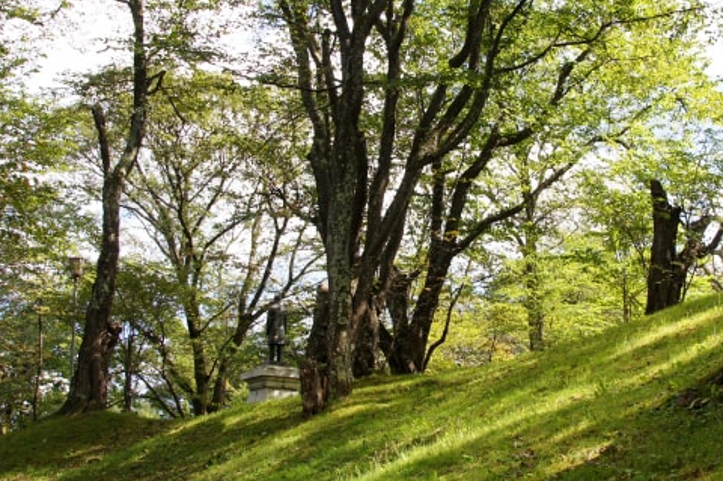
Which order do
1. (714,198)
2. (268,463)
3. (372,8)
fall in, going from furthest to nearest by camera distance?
(714,198) > (372,8) > (268,463)

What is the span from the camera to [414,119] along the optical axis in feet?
70.0

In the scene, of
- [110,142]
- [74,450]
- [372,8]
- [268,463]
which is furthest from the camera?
[110,142]

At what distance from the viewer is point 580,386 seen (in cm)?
1009

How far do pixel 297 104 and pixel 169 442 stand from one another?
33.8 ft

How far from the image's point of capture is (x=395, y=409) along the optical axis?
44.1ft

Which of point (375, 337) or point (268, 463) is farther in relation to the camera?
point (375, 337)

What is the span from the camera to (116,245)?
67.8ft

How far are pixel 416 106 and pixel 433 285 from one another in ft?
15.0

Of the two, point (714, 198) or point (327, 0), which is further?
point (714, 198)

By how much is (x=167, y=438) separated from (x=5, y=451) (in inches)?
157

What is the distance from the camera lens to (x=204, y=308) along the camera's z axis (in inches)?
1161

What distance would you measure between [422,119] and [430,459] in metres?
9.07

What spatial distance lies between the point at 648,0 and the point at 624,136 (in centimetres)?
486

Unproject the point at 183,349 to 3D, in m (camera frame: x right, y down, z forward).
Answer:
(-6.11, 3.75, 30.74)

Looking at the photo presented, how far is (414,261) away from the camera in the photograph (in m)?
22.6

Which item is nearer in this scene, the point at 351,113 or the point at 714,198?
the point at 351,113

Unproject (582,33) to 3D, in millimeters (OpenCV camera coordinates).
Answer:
(4294, -4012, 16093)

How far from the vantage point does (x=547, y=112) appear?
1655cm

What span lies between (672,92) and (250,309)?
15739 millimetres

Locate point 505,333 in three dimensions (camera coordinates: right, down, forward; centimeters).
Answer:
(521, 335, 3042)

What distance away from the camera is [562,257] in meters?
21.5

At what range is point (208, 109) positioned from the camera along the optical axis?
82.0 ft
